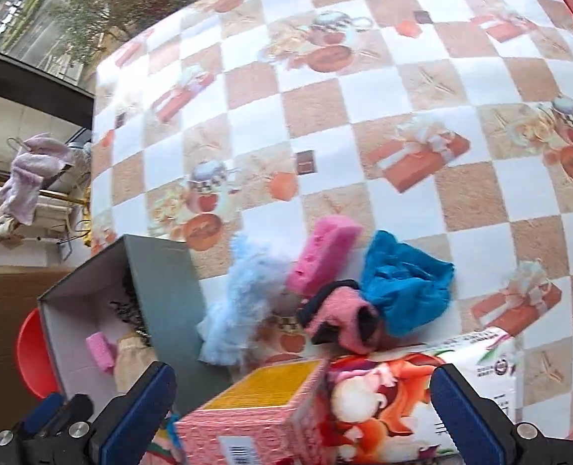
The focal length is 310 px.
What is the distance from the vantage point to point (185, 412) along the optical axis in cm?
21.6

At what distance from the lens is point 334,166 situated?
29.5 cm

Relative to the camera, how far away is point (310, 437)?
15.6 cm

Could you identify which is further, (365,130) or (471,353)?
(365,130)

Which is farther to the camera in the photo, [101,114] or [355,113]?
[101,114]

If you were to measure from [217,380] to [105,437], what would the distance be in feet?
0.793

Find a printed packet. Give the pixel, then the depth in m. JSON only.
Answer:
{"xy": [398, 413], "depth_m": 0.188}

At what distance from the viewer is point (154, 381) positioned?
0.089 meters

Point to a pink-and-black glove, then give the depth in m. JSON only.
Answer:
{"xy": [343, 316], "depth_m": 0.218}

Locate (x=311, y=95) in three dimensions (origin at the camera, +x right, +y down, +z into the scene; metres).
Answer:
(0.026, -0.150, 0.311)

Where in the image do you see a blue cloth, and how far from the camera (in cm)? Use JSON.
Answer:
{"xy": [403, 284], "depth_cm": 20.2}

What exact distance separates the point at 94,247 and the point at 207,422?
13.92 inches

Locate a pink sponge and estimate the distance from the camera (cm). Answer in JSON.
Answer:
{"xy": [325, 254], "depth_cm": 23.5}

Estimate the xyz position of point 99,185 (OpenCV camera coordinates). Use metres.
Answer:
(-0.282, -0.080, 0.403)

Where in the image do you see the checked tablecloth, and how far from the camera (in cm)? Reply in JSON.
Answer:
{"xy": [348, 100], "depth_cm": 29.8}

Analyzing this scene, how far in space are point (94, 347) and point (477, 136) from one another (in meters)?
0.478

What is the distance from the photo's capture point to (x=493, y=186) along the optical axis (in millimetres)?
243

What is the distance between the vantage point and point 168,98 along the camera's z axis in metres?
0.375

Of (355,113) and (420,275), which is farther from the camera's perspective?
(355,113)

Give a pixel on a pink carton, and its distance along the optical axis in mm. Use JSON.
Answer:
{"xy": [258, 443], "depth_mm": 135}

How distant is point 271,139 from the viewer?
1.048ft

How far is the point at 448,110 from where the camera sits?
26.4 cm

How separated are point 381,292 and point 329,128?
0.584 feet
